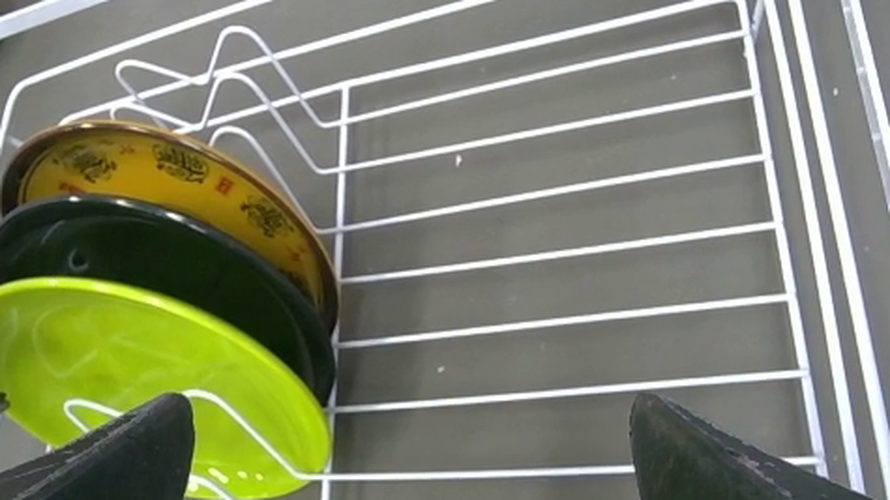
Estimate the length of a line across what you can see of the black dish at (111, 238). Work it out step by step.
Physical size: about 12.7 cm
Opposite edges: (2, 221), (326, 334)
Size in pixels = sqrt((326 - 2)^2 + (334 - 221)^2) = 343 px
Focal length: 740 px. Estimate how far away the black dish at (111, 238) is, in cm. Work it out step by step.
Depth = focal length * physical size / size in pixels = 740 * 12.7 / 343 = 27.4 cm
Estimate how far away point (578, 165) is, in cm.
33.9
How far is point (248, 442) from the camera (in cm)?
30.3
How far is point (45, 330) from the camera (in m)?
0.277
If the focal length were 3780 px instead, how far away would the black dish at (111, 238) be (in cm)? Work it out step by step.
Depth = focal length * physical size / size in pixels = 3780 * 12.7 / 343 = 140.0 cm
